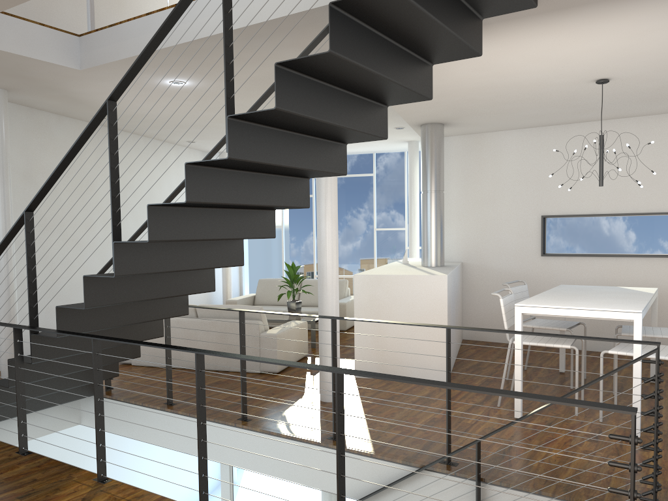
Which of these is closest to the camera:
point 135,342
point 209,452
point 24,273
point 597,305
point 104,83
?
point 135,342

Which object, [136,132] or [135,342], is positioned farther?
[136,132]

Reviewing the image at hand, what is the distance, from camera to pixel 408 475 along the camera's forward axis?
2936mm

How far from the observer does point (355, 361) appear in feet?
15.5

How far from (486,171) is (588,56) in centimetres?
268

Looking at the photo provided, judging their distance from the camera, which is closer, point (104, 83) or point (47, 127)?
point (104, 83)

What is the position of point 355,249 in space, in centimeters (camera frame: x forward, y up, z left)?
(925, 26, -34)

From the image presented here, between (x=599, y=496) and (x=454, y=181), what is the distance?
4.15m

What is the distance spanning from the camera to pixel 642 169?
529 centimetres

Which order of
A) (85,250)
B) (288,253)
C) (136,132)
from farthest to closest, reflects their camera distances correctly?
(288,253) > (136,132) > (85,250)

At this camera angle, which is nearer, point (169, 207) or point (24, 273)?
point (169, 207)

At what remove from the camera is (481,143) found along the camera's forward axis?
6.06 metres

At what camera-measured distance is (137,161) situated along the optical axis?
706 centimetres

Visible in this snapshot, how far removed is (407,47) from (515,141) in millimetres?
3693

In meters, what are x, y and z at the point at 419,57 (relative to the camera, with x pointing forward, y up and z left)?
(2.66, 0.96, -0.39)

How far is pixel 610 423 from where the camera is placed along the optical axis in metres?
3.54

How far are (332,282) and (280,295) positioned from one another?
2.47 m

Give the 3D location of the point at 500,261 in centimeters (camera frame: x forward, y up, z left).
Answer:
(603, 4, -173)

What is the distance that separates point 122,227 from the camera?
22.3ft

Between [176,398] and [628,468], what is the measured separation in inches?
130

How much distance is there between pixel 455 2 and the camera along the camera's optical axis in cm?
236

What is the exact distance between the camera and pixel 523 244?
5895mm

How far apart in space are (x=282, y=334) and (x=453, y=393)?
1535 millimetres
